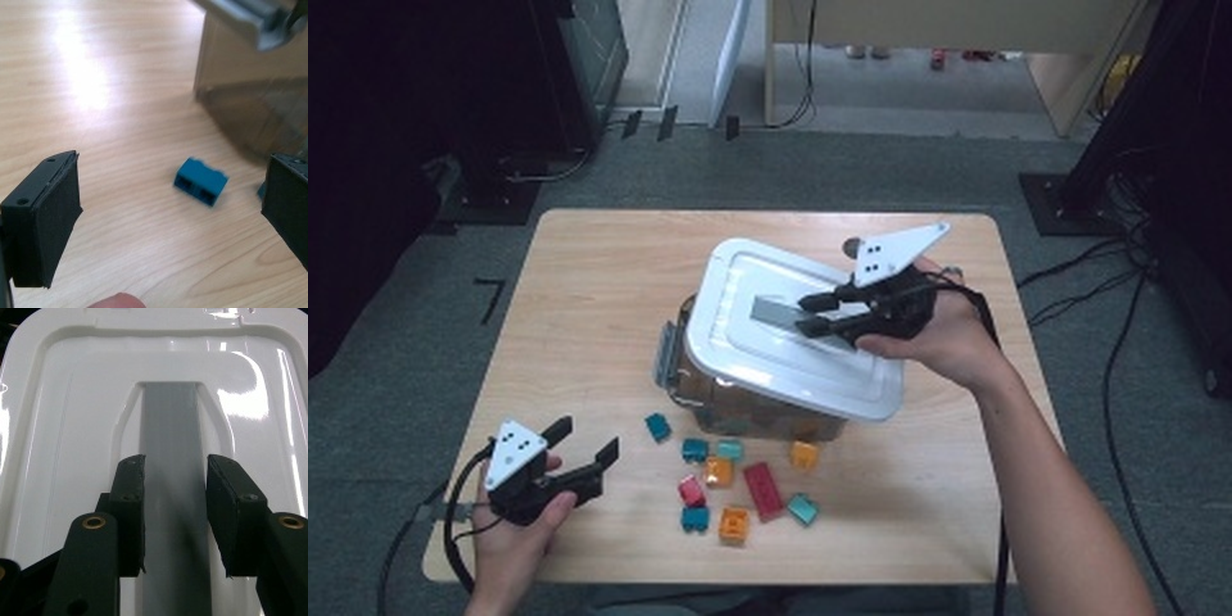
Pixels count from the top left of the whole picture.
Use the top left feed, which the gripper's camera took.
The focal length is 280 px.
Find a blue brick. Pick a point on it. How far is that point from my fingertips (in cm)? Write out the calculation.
Where the fingertips would meet: at (171, 172), depth ≈ 11.4 cm
Blue brick: at (200, 180), depth ≈ 18.7 cm
Forward = object depth - fingertip depth = 18.7 - 11.4 = 7.3 cm
Right of the fingertips ≈ 2.6 cm
Down from the fingertips ≈ 1.0 cm
Straight-line distance = √(forward² + right² + down²) = √(7.3² + 2.6² + 1.0²) = 7.8 cm
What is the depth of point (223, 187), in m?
0.205
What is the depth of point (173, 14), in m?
0.447
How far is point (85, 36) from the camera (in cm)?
35.3
